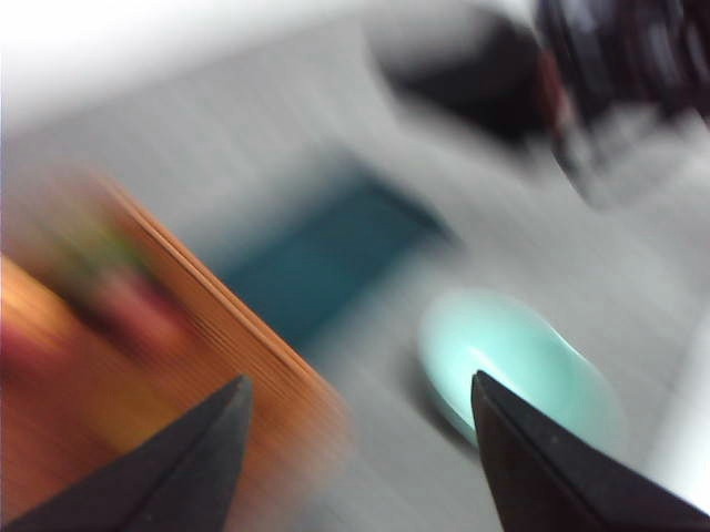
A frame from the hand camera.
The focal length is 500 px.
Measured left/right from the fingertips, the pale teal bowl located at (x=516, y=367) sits 13 cm to the right.
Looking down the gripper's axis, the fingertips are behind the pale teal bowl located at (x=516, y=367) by 27 cm.
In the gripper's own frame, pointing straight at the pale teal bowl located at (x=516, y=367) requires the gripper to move down.
